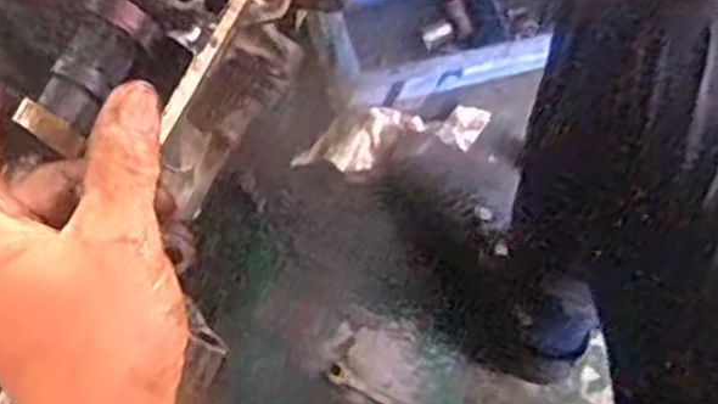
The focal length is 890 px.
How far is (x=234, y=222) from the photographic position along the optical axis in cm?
84.8

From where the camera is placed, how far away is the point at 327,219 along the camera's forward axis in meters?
0.879

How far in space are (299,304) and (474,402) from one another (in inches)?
7.16

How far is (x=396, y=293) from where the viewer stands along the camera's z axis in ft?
2.868

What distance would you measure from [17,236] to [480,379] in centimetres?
66.2

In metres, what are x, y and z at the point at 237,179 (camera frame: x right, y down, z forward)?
(-0.118, -0.022, 0.864)

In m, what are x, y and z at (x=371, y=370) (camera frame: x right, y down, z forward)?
(0.011, 0.158, 0.839)

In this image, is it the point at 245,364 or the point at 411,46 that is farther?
the point at 411,46

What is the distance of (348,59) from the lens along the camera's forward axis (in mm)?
839

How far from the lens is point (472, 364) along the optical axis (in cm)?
86.3

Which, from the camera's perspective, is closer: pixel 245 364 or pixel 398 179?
pixel 245 364

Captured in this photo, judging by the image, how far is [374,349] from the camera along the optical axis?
84.8 centimetres

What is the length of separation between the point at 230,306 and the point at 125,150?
1.860 ft

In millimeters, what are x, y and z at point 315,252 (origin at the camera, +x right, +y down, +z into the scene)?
(-43, 49, 866)

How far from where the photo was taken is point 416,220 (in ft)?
2.923

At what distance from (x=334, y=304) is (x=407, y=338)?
76mm

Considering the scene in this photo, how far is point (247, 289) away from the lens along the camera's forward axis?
83.0 cm

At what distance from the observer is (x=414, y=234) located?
0.889 meters

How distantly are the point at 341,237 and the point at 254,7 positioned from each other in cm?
53.1

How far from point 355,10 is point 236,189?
0.663ft
